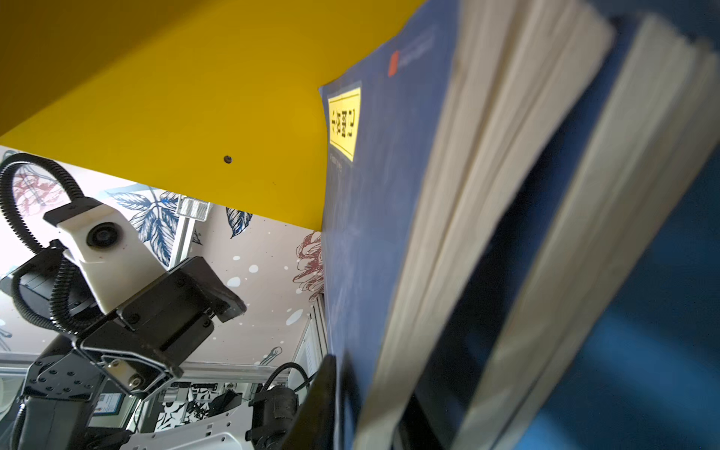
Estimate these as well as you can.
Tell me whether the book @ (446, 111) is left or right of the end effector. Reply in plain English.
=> Relative to my fingers, the book @ (446, 111) is on my right.
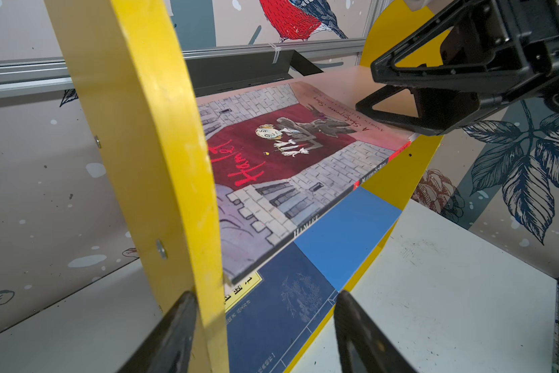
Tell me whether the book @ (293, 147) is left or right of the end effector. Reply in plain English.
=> Relative to my fingers, the book @ (293, 147) is on my right.
